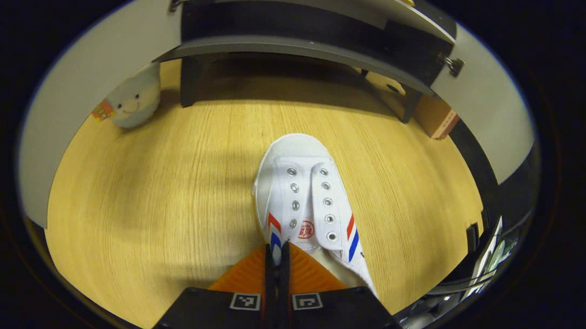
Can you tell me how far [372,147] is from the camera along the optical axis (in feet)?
0.866

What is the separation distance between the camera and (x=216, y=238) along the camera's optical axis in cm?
14.7

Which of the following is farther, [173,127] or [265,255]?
[173,127]

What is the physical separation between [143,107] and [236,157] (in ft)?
0.651

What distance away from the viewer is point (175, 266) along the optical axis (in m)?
0.116

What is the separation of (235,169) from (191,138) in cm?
8.9

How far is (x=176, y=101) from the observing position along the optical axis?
253mm

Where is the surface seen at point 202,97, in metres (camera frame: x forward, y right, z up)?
(0.266, -0.163, 0.144)

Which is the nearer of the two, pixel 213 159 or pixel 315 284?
pixel 315 284

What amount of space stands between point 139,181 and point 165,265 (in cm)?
12.6

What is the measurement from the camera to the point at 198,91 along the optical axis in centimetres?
27.5

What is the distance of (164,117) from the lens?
22.5 centimetres

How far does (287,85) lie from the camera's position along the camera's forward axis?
32.7 centimetres

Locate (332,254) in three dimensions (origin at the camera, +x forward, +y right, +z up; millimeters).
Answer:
(132, 37, -89)

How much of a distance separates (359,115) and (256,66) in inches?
11.35

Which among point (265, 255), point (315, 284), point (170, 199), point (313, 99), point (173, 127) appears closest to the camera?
point (315, 284)

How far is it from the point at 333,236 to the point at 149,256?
0.194m

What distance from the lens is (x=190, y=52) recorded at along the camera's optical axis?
149 millimetres

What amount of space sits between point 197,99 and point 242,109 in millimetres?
96

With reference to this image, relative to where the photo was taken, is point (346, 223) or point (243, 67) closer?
point (346, 223)

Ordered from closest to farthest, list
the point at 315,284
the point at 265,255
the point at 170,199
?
the point at 315,284, the point at 265,255, the point at 170,199

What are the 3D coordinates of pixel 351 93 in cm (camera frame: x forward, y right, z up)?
(36.3, 14.1, 19.0)

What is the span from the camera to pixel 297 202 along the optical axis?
15.3 cm
